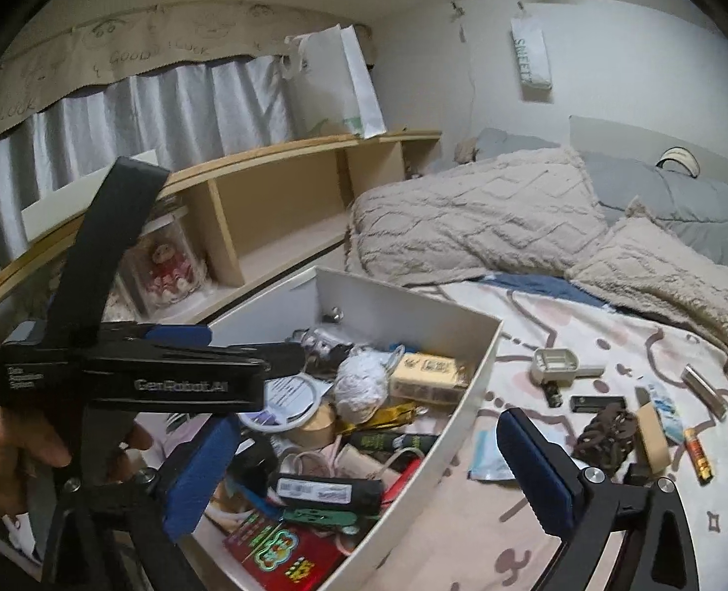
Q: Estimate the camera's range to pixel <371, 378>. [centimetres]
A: The depth is 25.6 centimetres.
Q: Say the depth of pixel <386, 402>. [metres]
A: Around 0.268 metres.
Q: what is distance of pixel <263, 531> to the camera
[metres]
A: Around 0.161 metres.
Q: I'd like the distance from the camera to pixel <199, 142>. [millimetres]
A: Roughly 730 millimetres from the viewpoint.
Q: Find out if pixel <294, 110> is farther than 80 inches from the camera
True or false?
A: false
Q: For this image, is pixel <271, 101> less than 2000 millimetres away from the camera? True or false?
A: true
